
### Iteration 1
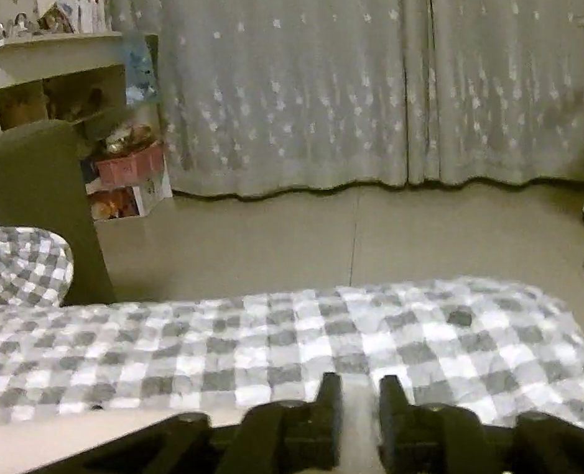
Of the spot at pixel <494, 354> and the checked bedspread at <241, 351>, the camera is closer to the spot at pixel <494, 354>.

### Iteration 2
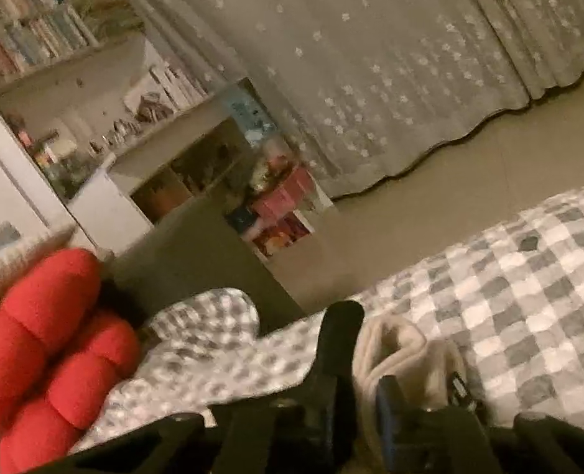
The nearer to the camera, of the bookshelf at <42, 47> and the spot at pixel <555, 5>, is the spot at pixel <555, 5>.
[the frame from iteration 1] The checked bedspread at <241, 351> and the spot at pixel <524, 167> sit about 1.644 m from each other.
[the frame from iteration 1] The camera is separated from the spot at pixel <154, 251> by 1.493 m.
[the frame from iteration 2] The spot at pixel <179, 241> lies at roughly 0.734 m from the camera.
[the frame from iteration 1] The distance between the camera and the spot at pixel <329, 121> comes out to 1.692 m.
